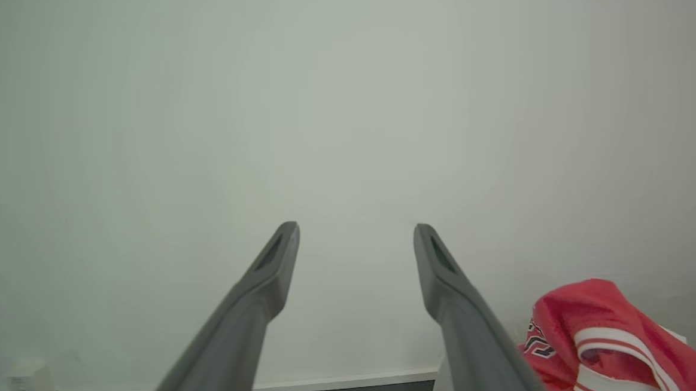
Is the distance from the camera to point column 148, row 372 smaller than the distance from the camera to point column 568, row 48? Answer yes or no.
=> no
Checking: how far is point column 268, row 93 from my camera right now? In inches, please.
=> about 23.0 in
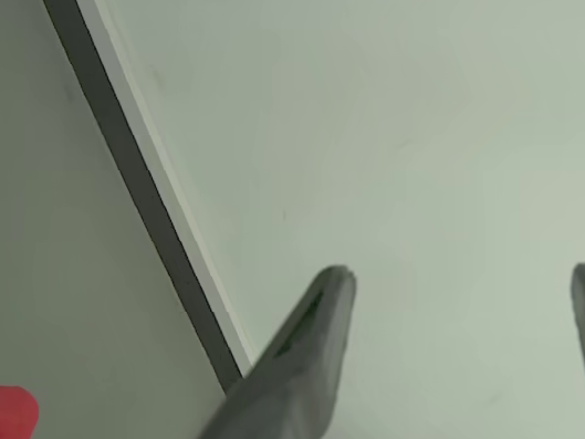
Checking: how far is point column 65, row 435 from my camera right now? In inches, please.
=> about 26.1 in
